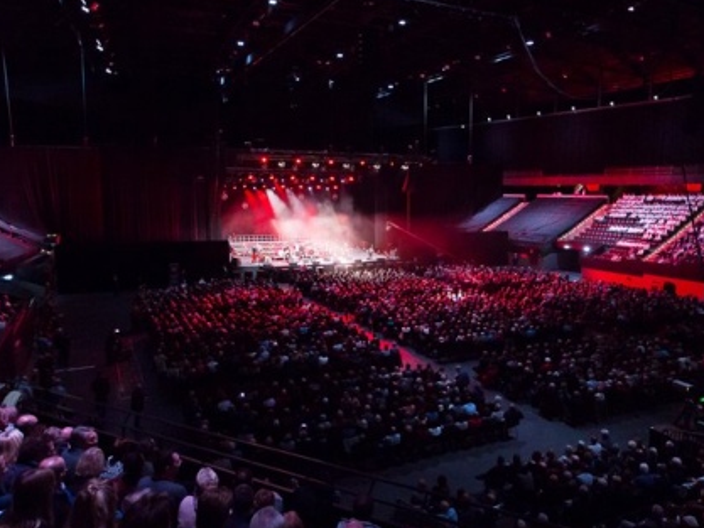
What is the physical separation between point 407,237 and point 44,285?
18626 mm

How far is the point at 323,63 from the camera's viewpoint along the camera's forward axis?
2812 cm

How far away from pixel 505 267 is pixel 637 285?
21.9 ft

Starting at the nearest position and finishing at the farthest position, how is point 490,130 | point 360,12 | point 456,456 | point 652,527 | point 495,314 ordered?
1. point 652,527
2. point 456,456
3. point 495,314
4. point 360,12
5. point 490,130

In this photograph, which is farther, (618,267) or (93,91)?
(93,91)

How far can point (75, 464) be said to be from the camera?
182 inches

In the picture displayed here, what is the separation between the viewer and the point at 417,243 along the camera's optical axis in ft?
106

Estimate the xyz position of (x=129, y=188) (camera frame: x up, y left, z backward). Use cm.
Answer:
(321, 939, -2585)

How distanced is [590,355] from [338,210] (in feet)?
75.4

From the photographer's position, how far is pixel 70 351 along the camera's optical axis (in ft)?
50.5

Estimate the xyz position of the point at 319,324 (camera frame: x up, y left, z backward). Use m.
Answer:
(-1.62, 0.81, -15.81)

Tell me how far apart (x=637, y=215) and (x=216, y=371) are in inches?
888

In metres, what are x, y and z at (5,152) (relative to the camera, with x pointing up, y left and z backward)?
(4.33, 13.43, -24.02)

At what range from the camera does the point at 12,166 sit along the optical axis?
24086mm

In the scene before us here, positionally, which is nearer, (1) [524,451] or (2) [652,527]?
(2) [652,527]

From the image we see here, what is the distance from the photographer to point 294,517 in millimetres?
3112

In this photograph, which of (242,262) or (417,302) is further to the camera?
(242,262)

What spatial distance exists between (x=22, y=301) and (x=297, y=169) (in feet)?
49.4

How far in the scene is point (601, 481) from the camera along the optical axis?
7604 millimetres

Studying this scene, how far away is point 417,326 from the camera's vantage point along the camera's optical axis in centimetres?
1620

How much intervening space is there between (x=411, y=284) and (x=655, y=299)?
8143 mm

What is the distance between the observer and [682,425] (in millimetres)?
10697

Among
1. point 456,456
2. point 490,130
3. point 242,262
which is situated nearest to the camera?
point 456,456
